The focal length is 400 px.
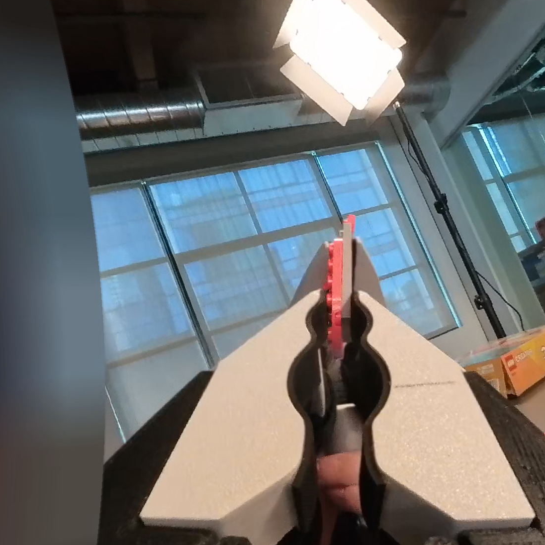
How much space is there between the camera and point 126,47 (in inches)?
119.02

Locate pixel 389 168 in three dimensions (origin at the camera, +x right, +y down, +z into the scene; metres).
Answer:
(1.210, -0.987, 4.051)

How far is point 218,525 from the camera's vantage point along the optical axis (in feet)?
0.199

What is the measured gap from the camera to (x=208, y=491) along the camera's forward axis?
6.7cm

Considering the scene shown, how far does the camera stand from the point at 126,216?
11.388ft

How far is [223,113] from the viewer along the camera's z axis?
2.907 m

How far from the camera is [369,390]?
0.099 meters

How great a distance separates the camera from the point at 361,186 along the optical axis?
3.991m

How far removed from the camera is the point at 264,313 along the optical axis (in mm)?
3351

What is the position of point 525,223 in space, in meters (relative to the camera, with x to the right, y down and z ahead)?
(2.862, -0.527, 4.205)

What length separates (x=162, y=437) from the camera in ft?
0.262

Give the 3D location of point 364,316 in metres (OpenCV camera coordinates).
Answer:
(0.028, 0.014, 0.115)

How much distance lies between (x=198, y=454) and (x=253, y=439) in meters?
0.010
